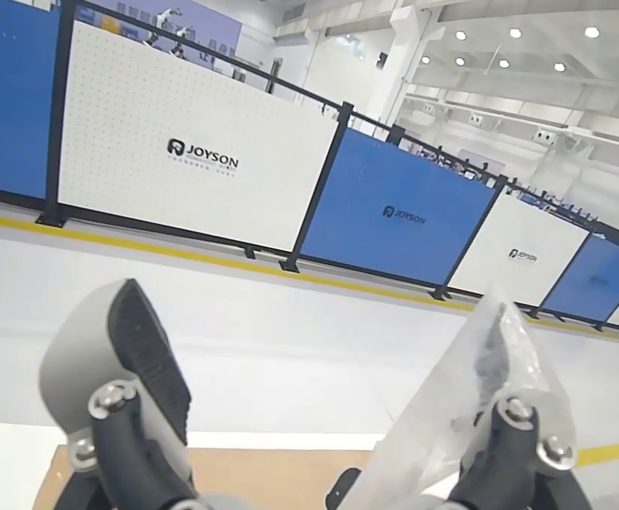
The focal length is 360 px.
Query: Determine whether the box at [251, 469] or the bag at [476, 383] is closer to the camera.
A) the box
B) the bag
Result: B) the bag
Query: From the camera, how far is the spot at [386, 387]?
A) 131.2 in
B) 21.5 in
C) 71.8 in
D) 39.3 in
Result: C) 71.8 in
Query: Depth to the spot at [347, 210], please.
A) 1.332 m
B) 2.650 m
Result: B) 2.650 m
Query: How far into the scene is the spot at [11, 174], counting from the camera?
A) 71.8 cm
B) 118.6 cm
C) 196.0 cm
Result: C) 196.0 cm
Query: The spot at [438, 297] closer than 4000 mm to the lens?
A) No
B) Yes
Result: B) Yes
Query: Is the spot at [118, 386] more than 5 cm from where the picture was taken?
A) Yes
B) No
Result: A) Yes
